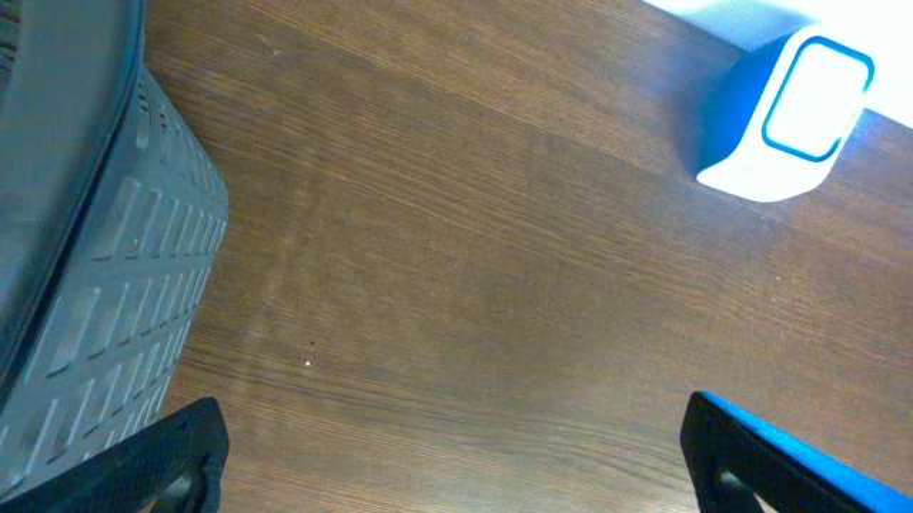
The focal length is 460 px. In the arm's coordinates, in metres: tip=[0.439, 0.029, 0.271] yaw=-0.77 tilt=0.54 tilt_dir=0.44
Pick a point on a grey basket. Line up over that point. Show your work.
Grey basket: pixel (124, 284)
Going straight down, the gripper lands at: (383, 315)
Offset right in the image ≈ -0.102 m
Offset up in the image ≈ 0.026 m
Image right, in the arm's axes = (cos(yaw), sin(yaw)) = (cos(-0.77), sin(-0.77)) = (0.718, -0.696)
Image up, in the arm's axes = (-sin(yaw), cos(yaw)) = (0.696, 0.718)
Move = offset right × image right + offset up × image up = -0.102 × (0.718, -0.696) + 0.026 × (0.696, 0.718) = (-0.055, 0.090) m
Goal = tip + move = (0.439, 0.029) + (-0.055, 0.090) = (0.384, 0.119) m
Length of the move = √((-0.055)² + 0.090²) = 0.105 m
Lined up already (within 0.02 m)? 0.105 ≥ 0.02, so no
